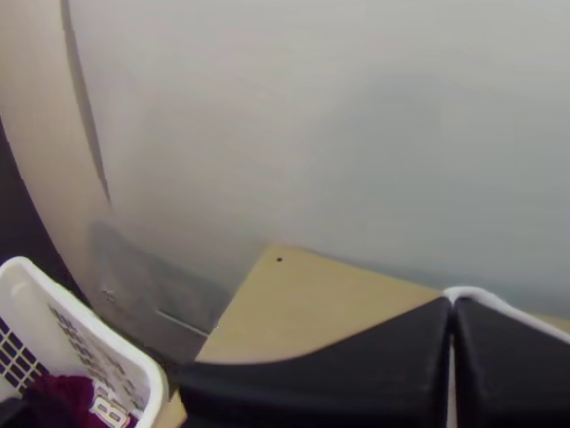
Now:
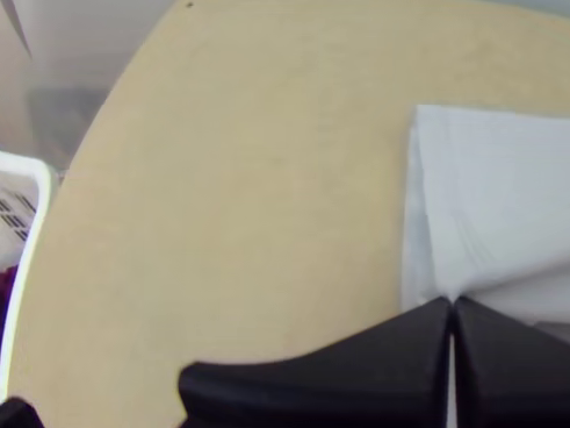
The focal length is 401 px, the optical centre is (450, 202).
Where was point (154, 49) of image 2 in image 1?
[254, 298]
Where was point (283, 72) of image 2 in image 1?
hidden
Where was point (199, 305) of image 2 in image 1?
out of view
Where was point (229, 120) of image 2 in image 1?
hidden
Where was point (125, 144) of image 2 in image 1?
hidden
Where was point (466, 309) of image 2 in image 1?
on the gripper
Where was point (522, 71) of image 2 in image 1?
hidden
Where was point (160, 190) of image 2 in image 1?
out of view
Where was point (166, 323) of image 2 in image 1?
out of view
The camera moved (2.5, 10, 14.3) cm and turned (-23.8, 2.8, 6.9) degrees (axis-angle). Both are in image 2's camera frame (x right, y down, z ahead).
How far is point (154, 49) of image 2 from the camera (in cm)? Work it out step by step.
In image 1: (254, 298)
Lens distortion: too large to triangulate
Depth ≈ 26.5 cm
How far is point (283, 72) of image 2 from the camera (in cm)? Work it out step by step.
In image 1: hidden, so can't triangulate
Depth ≈ 26.1 cm
